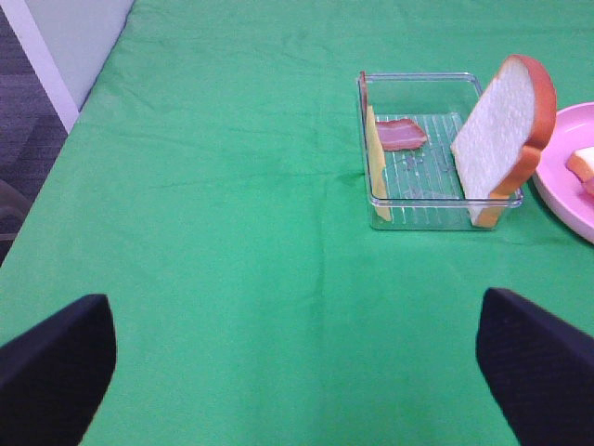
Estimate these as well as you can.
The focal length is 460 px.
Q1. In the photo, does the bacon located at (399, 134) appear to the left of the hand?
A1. No.

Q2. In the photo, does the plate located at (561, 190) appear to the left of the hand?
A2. No.

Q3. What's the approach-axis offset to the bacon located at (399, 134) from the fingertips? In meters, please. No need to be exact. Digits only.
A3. 0.41

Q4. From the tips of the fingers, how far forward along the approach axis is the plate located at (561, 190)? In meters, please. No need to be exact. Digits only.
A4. 0.33

